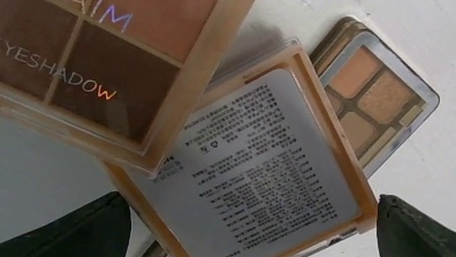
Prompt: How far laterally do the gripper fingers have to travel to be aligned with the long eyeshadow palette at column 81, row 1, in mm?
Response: 37 mm to the left

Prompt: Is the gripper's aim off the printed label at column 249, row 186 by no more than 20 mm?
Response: yes

